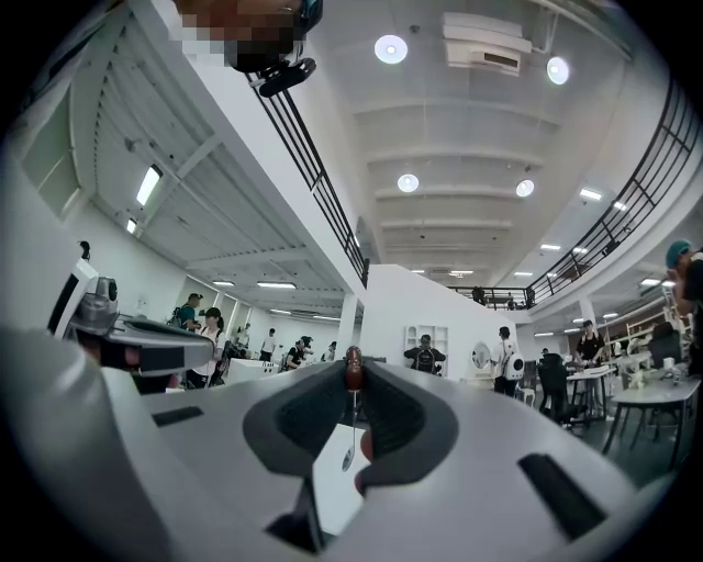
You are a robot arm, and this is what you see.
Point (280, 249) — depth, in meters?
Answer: 3.03 meters.
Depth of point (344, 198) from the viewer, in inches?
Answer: 156 inches.
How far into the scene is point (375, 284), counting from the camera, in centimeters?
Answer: 495 centimeters.
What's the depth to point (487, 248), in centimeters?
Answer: 693 centimeters.
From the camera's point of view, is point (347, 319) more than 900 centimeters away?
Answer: No.
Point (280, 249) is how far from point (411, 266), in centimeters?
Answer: 807 centimeters.
